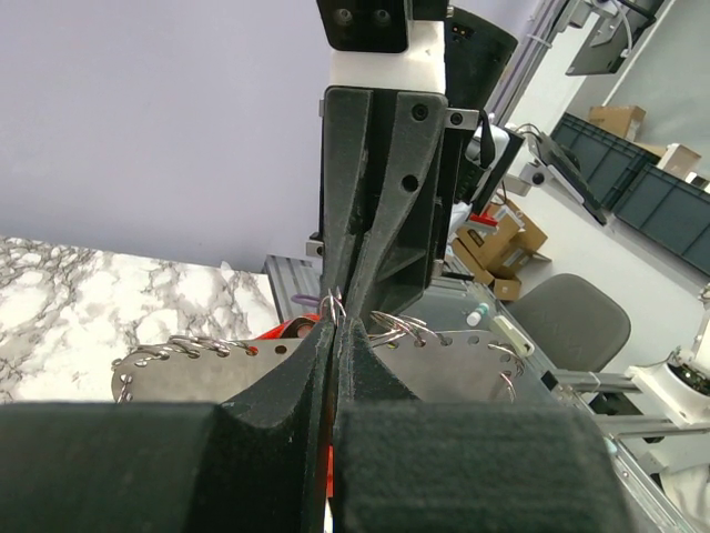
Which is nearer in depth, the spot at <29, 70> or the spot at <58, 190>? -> That would be the spot at <29, 70>.
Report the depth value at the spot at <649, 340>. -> About 2.244 m from the camera.
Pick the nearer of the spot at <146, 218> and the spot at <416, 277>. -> the spot at <416, 277>
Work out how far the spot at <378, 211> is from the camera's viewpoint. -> I'd estimate 0.187 m.
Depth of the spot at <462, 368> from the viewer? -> 0.169 m from the camera.
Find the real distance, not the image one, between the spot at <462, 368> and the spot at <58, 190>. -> Close to 0.677 m.
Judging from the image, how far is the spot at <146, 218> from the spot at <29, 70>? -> Looks like 0.237 m.
